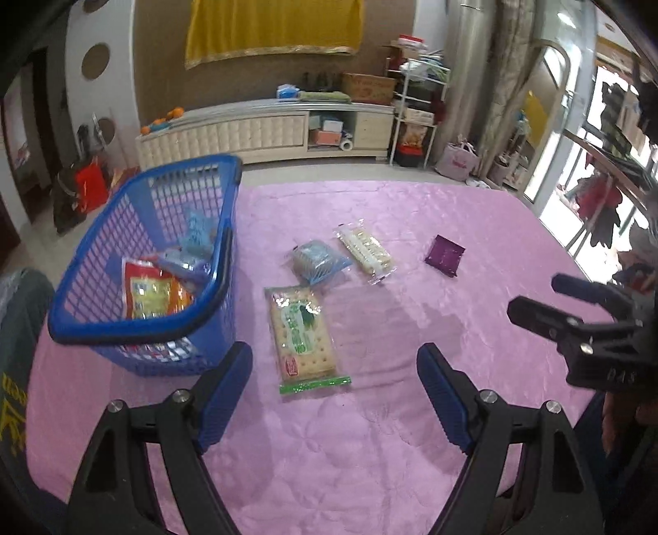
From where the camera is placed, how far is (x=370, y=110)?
128.1 cm

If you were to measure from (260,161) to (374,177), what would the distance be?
2.293 feet

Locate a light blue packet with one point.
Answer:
(316, 261)

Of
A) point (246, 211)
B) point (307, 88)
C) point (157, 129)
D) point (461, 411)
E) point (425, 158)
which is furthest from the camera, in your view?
point (425, 158)

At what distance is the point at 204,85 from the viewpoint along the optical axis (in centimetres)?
113.1

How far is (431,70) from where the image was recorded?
107.2 cm

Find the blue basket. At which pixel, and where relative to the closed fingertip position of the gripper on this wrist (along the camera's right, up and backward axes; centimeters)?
(123, 217), offset (-26.5, 10.9, -10.0)

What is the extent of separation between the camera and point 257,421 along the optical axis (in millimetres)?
192

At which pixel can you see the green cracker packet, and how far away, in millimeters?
[302, 333], 248 millimeters

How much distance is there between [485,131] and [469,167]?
0.35m

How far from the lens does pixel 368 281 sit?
313 mm

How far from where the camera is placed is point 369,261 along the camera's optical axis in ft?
1.05

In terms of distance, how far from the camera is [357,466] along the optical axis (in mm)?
172

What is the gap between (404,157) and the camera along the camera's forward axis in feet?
4.94

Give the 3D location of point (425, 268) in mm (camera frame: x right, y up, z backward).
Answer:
(130, 11, -338)

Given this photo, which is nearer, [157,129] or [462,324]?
[462,324]

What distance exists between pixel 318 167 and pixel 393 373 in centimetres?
142.2

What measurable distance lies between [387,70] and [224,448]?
6.575 feet

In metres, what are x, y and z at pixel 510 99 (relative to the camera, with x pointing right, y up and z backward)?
(1.275, 1.273, -1.127)

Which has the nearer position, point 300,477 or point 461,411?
point 461,411
